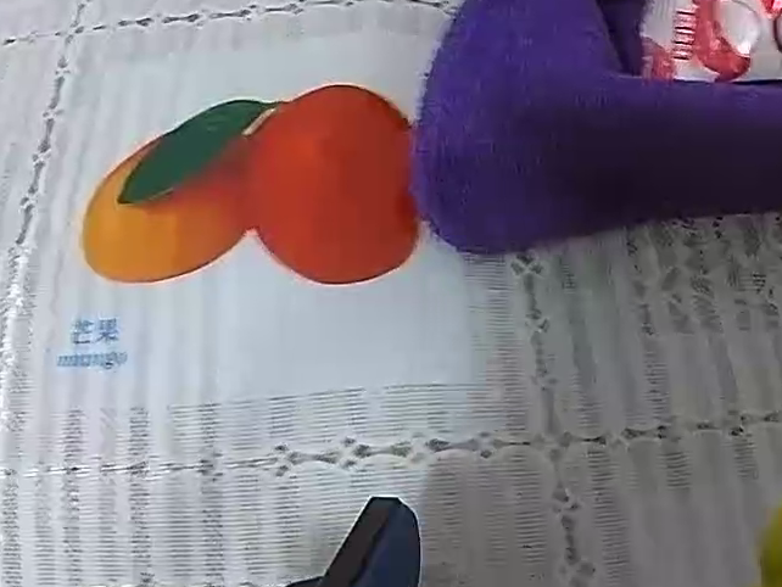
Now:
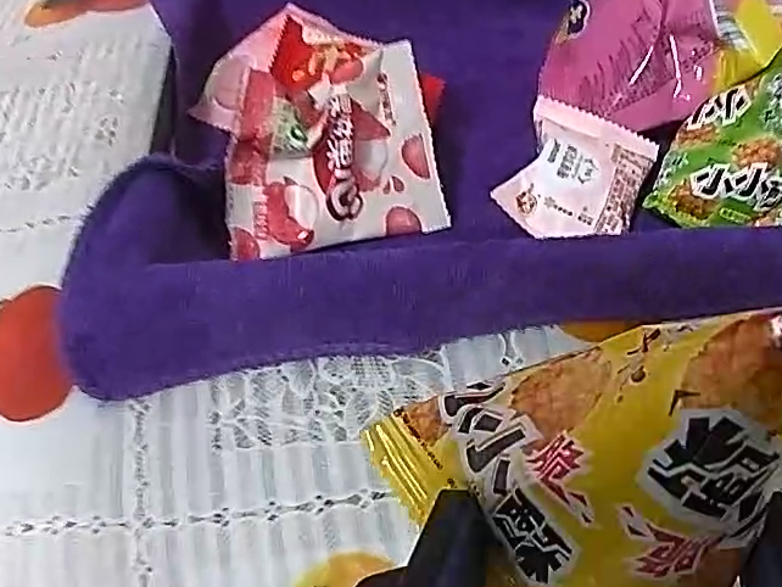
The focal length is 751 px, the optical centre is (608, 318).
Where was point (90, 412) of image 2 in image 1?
[454, 271]
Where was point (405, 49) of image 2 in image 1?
out of view
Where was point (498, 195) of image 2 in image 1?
out of view
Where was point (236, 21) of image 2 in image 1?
out of view
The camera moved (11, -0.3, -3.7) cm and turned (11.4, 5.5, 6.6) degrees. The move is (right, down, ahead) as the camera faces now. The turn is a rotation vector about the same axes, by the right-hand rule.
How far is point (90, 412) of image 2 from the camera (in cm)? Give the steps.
In image 1: (454, 271)
Lens distortion: too large to triangulate
Estimated depth ~ 18.7 cm
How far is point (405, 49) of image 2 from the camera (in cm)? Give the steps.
In image 1: out of view, so can't triangulate
Estimated depth ~ 24.1 cm
